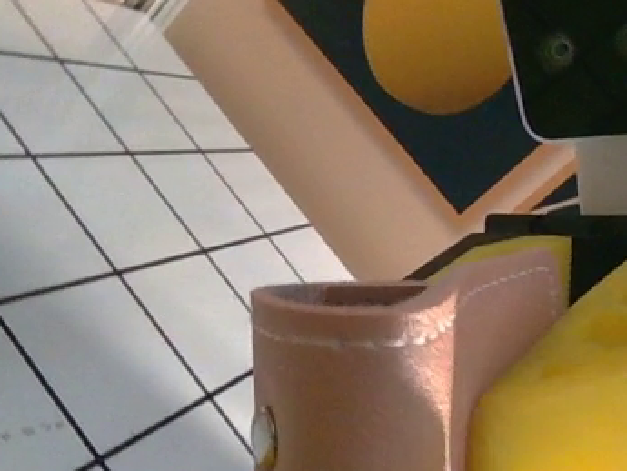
Input: Verify: the point at column 489, row 180 has smaller depth from the camera than the point at column 0, row 455. Return a boolean.
Output: false
Input: What's the distance from my viewpoint to the point at column 368, row 144?
Output: 760 mm
Input: How far off is the point at column 315, row 446 from whoever took this picture?
Output: 69 mm
Input: Can you see whether the point at column 620, row 419 or the point at column 29, row 79 is farther from the camera?
Output: the point at column 29, row 79
Input: Tell me the distance from the viewpoint to the point at column 453, row 359.
Output: 83 mm
Input: From the point at column 453, row 359, how far is the point at column 0, row 455?
Output: 305 mm
